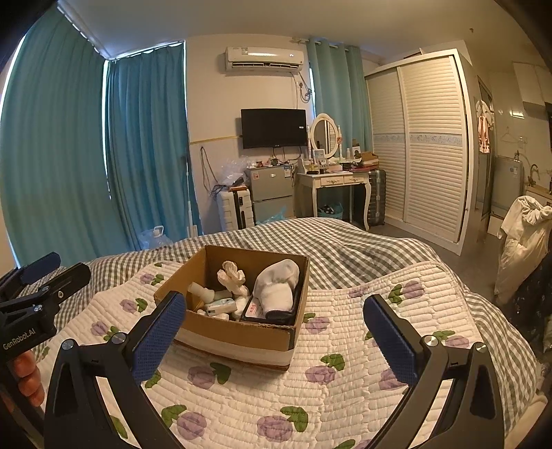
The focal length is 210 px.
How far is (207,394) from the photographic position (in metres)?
0.23

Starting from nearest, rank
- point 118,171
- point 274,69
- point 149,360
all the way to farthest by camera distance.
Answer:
point 149,360, point 118,171, point 274,69

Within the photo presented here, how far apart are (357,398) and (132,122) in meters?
2.56

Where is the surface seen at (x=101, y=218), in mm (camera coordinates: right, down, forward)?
(-1546, -114, 1418)

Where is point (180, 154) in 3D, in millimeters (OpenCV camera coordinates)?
(-1006, -810, 1988)

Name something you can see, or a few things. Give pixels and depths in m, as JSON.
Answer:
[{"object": "rolled white sock", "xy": [276, 287], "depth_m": 0.338}, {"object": "crumpled cream cloth", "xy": [232, 274], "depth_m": 0.394}, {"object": "open brown cardboard box", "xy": [238, 331], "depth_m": 0.249}, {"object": "grey checked blanket", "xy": [345, 241], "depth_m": 0.592}]

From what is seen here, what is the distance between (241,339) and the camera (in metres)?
0.25

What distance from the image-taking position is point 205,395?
22.4cm

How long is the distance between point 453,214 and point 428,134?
2.798ft

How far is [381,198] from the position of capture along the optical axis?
232.8cm

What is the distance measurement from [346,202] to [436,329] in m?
2.49

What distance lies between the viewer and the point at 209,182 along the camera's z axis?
2.11 metres

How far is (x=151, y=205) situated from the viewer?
1982 mm

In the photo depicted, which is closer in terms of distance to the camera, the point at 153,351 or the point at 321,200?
the point at 153,351

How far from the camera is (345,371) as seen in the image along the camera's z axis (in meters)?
0.24

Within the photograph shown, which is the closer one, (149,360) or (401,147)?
(149,360)

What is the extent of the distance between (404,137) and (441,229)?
1.12 metres

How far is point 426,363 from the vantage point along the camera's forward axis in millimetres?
49
